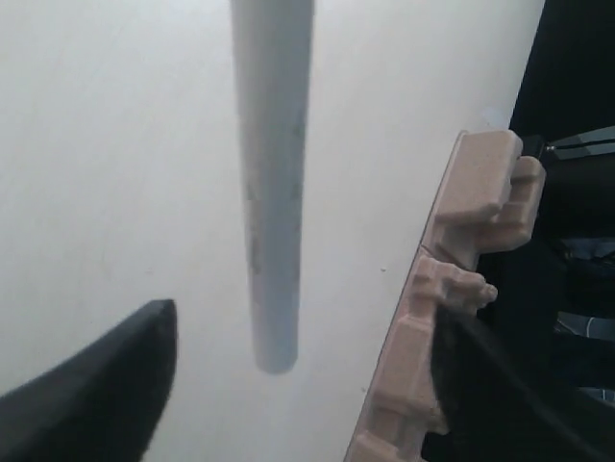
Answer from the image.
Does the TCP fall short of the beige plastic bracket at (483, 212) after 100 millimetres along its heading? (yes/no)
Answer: Yes
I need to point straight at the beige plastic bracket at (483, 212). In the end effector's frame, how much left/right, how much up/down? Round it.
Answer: Right: 0.13 metres; down: 0.05 metres
